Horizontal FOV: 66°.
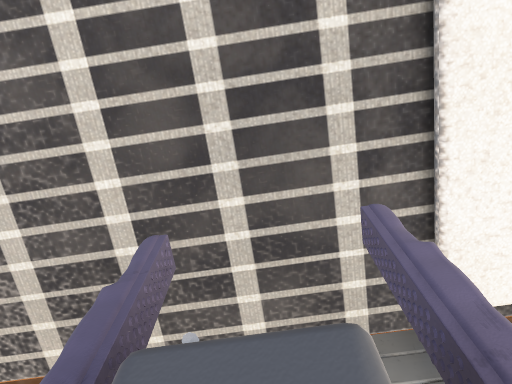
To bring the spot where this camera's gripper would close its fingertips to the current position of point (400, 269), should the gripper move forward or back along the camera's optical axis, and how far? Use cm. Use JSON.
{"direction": "back", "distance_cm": 4.9}

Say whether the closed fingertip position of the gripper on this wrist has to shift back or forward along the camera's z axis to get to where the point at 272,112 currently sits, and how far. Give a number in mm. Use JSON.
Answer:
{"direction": "forward", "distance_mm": 72}

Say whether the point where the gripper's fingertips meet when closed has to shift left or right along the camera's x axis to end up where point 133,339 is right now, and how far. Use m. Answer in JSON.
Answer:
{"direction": "left", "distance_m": 0.040}

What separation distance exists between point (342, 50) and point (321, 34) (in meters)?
0.015

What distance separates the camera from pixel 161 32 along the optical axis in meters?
0.224

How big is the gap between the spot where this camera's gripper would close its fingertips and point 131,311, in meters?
0.067

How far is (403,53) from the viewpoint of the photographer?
229mm

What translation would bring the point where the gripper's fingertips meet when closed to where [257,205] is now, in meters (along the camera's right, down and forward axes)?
(-0.003, -0.011, 0.091)

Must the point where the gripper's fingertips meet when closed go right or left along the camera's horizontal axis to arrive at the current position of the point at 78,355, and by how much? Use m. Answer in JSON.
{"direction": "left", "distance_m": 0.049}

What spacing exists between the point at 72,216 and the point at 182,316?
0.104 m

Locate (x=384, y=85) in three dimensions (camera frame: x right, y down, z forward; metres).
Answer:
(0.077, -0.064, 0.235)

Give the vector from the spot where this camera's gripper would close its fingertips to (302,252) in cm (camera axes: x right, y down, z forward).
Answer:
(2.8, 2.2, 10.3)

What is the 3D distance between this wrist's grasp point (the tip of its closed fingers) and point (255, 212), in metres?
0.093

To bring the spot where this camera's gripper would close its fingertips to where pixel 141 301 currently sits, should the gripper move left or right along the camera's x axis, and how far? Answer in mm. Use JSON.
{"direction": "left", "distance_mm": 40}

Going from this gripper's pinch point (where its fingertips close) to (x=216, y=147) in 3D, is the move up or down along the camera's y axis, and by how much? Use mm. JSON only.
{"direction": "up", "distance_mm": 47}

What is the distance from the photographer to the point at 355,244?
0.881ft

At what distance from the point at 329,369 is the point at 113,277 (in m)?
0.261

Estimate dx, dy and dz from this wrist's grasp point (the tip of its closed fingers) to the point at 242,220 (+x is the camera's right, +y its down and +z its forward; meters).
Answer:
(-0.013, -0.001, 0.095)

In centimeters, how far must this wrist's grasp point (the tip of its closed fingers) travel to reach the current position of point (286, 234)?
10.0

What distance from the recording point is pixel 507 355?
7.8cm
